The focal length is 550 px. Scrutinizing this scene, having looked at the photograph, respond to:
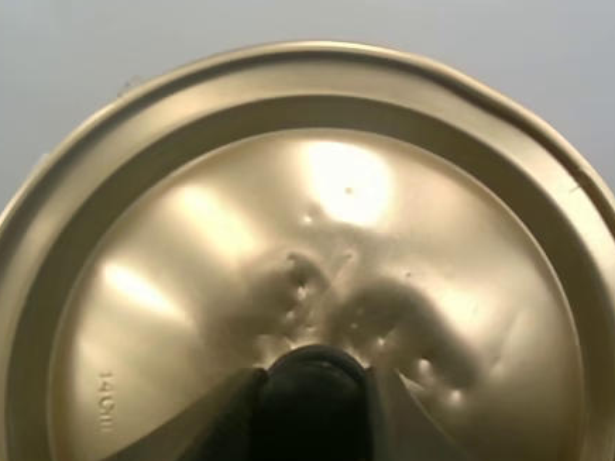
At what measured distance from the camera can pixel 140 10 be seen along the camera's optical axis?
0.349 m

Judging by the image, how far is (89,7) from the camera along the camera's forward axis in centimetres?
34.5

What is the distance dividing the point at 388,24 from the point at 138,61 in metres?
0.163

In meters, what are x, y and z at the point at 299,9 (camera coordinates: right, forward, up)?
(-0.004, 0.361, 0.142)

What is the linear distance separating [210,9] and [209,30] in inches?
0.51

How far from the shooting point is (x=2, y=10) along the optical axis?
33.9 cm

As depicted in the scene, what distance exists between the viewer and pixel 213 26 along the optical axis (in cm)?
35.5

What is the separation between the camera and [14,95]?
34.4 cm

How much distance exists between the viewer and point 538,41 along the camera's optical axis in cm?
39.6

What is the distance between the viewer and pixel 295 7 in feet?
1.183

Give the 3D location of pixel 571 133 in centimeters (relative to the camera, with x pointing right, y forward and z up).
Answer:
(20.9, 41.4, 7.8)

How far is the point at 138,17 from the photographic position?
0.349 meters

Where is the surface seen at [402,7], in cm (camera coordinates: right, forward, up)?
(6.5, 37.4, 15.2)

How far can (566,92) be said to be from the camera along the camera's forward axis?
0.408 meters
